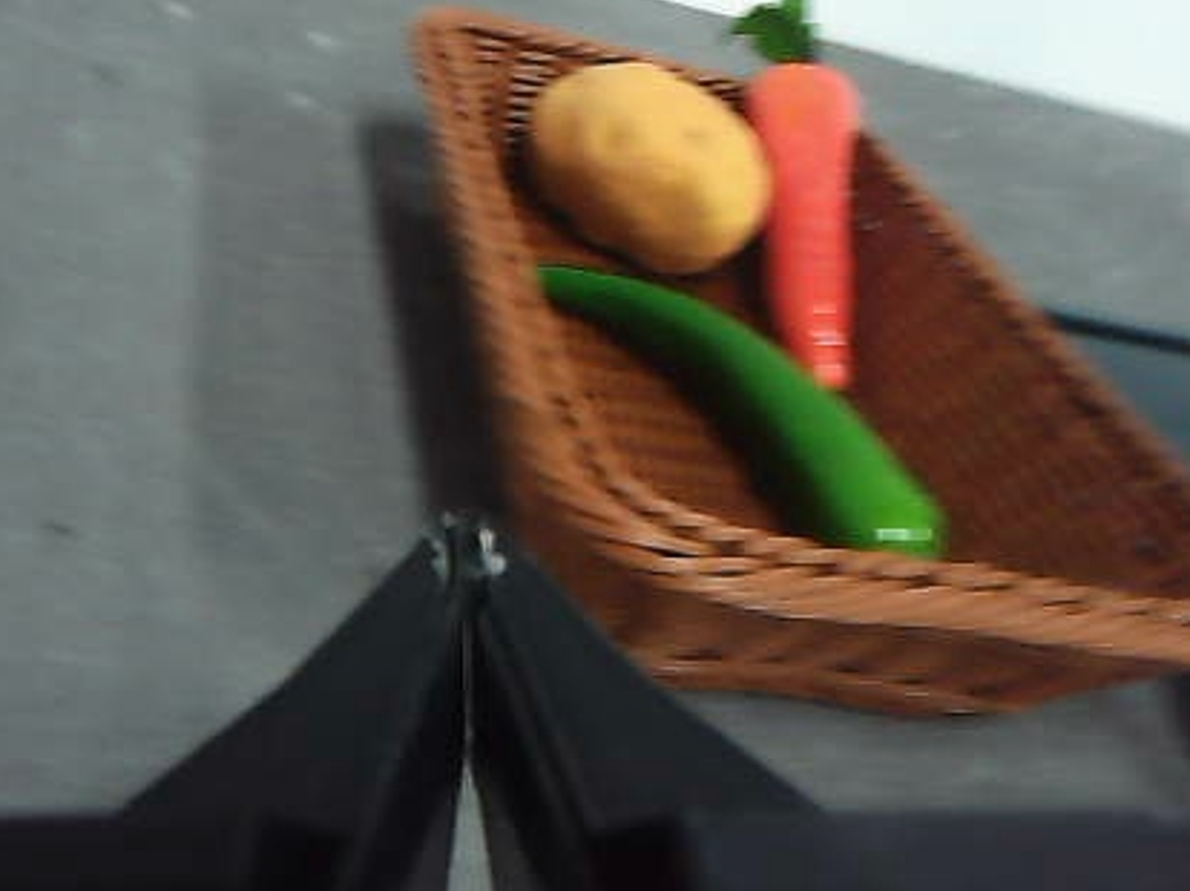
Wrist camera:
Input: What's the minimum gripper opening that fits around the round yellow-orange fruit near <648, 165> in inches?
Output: 2.5
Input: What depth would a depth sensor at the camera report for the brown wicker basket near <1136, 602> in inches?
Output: 11.3
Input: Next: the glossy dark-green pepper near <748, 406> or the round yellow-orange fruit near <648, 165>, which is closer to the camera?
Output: glossy dark-green pepper
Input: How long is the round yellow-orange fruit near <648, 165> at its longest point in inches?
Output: 3.6
